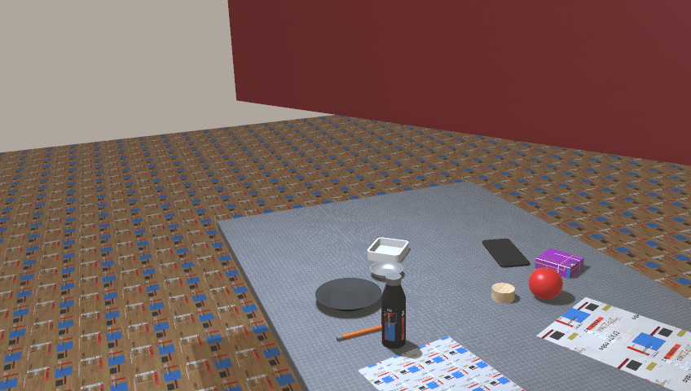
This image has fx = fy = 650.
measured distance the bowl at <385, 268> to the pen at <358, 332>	0.30 meters
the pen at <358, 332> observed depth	1.30 meters
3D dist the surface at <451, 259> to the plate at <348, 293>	0.31 meters
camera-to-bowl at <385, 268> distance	1.57 meters
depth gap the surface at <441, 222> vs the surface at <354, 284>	0.36 meters
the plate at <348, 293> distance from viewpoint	1.46 meters
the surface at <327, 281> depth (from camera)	1.53 meters
